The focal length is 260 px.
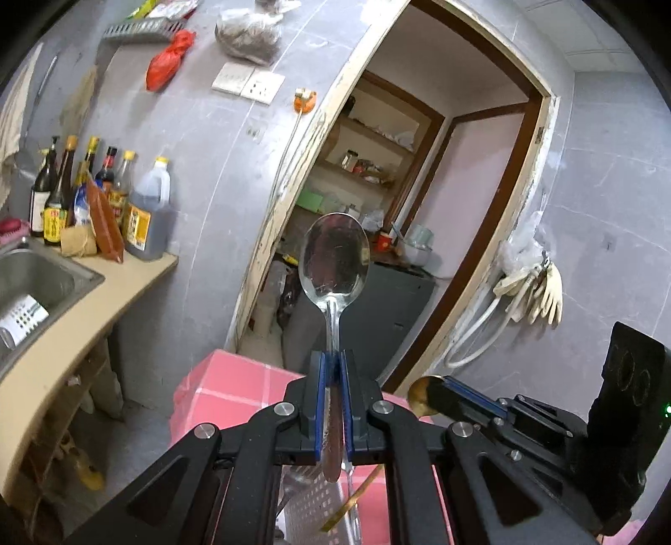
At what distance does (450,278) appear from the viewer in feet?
3.910

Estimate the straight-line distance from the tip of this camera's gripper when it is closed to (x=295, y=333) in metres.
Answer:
1.419

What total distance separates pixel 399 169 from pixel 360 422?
215.0 cm

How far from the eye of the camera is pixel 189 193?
0.554m

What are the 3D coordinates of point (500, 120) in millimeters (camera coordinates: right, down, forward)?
(987, -996, 1013)

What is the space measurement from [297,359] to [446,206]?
4.120 ft

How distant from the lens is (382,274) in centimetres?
113.8

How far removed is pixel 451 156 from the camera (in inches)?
57.91

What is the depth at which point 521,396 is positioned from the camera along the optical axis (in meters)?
0.136

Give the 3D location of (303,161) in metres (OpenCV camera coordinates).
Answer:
(-0.069, -0.327, 0.588)

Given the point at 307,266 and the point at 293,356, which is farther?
the point at 293,356

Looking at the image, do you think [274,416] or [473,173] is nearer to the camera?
[274,416]

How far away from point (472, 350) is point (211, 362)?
0.878 meters

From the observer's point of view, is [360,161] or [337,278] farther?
[360,161]

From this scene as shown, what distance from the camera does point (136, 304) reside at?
64.4 centimetres

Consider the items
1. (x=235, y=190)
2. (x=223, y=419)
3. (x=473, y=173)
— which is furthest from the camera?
(x=473, y=173)

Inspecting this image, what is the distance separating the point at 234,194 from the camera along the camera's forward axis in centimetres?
58.0

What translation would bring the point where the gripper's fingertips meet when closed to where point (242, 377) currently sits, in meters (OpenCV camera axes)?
(-0.141, 0.103, 0.248)

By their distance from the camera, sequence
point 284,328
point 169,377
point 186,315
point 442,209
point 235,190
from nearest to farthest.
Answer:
point 235,190, point 186,315, point 169,377, point 442,209, point 284,328

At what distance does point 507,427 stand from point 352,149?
2.064 m

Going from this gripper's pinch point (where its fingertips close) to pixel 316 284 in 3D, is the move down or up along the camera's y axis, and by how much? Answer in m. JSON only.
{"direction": "up", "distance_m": 0.038}

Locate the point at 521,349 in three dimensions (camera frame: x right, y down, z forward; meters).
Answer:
(0.632, 0.193, 0.670)

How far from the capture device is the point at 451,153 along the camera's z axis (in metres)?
1.485

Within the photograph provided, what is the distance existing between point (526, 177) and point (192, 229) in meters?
1.108

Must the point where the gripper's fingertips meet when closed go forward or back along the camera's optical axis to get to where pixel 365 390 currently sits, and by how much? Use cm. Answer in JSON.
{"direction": "back", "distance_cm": 4.3}

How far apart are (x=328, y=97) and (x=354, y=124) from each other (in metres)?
1.402

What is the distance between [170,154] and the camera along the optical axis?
1.633ft
